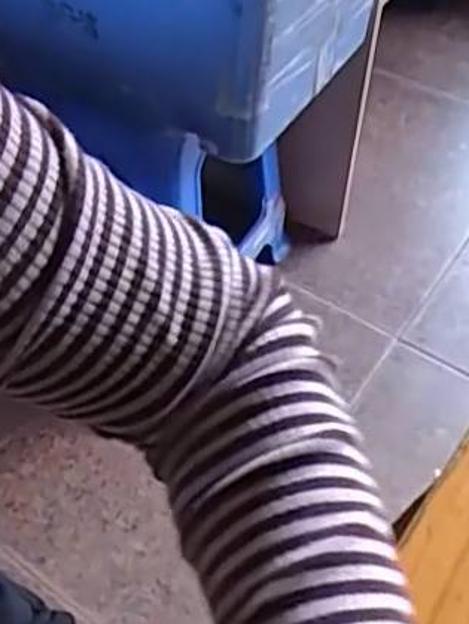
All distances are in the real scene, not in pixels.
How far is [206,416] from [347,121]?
1141 mm

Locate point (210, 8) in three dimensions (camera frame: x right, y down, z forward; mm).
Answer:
(-22, -287, 768)

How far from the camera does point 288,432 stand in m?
0.281

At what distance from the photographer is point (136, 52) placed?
2.863 ft

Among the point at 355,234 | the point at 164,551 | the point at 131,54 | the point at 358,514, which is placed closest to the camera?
the point at 358,514

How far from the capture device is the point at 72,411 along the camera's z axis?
29.6cm

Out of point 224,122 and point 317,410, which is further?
point 224,122

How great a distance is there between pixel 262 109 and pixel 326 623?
0.708m

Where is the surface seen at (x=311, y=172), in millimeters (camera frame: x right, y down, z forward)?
(136, -246, 1464)

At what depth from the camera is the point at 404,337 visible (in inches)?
53.33

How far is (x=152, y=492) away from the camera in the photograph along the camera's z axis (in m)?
1.156

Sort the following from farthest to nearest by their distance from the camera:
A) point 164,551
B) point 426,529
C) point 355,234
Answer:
point 355,234 > point 164,551 > point 426,529

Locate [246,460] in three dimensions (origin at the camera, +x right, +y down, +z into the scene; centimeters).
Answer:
(0.4, 4.9, 28.3)

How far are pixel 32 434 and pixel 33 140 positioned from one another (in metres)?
1.018

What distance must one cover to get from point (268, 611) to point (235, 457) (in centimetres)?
5.1

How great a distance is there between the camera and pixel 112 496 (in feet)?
3.813

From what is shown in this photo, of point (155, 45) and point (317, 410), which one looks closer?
point (317, 410)

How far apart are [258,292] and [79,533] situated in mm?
899

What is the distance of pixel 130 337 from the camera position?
0.267m

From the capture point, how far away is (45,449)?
47.04 inches

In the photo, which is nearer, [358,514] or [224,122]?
[358,514]

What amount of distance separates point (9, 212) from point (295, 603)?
0.138 metres

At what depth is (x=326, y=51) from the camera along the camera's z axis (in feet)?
3.258
